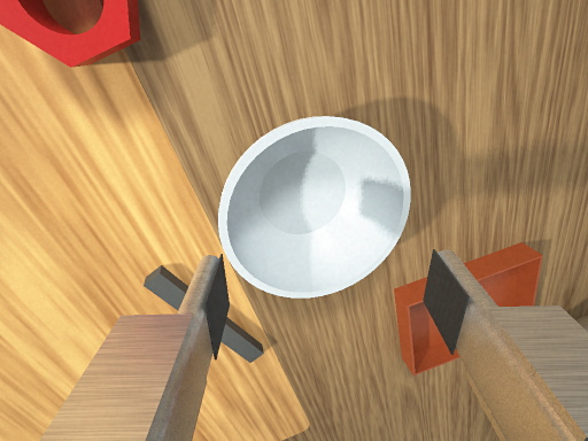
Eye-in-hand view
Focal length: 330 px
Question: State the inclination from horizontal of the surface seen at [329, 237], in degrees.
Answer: 44 deg

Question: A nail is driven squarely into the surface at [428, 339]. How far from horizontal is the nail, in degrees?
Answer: 90 deg

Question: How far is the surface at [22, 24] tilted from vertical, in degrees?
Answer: 90 deg

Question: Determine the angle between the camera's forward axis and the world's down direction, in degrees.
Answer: 30 deg

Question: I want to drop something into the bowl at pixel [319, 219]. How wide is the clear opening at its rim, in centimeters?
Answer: 7.9 cm

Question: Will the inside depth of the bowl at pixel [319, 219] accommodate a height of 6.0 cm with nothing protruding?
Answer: no

